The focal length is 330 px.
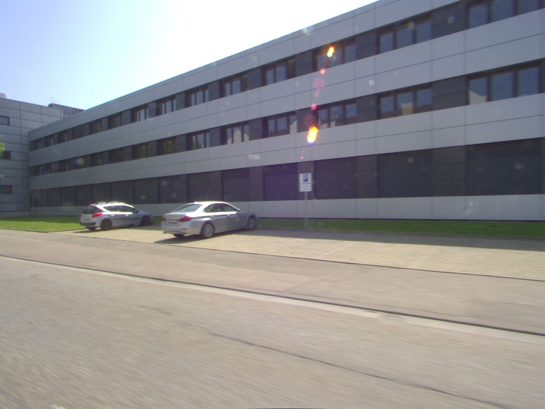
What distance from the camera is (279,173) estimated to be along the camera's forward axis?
71.7ft

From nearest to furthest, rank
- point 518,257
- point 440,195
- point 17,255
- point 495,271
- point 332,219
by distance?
point 495,271 → point 518,257 → point 17,255 → point 440,195 → point 332,219

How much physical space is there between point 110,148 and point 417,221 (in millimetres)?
30189

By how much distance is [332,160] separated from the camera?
19.4 m

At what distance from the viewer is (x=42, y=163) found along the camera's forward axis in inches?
1775

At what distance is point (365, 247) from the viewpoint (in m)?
10.2

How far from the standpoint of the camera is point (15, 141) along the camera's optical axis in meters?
47.1

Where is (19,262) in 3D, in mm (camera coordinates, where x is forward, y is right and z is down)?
(10133, -7428, 1648)

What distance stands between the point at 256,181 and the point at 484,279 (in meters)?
17.8

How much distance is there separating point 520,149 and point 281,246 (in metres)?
11.4

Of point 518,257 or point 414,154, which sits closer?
point 518,257

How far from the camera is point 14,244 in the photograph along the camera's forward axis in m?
14.6

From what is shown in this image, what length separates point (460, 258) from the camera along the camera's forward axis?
807 centimetres

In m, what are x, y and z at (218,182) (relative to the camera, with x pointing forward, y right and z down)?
(25.21, -4.01, -1.56)

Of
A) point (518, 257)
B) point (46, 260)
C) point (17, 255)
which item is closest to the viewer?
point (518, 257)

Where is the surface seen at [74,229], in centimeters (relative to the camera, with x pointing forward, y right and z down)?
(2056, -1187, 147)

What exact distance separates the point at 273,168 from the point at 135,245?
451 inches

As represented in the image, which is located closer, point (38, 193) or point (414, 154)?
point (414, 154)

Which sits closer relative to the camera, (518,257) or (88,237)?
(518,257)

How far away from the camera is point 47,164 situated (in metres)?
44.5

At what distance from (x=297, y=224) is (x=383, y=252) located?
7.86 meters

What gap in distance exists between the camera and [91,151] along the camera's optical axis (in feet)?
120

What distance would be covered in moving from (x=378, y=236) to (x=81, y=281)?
9493mm
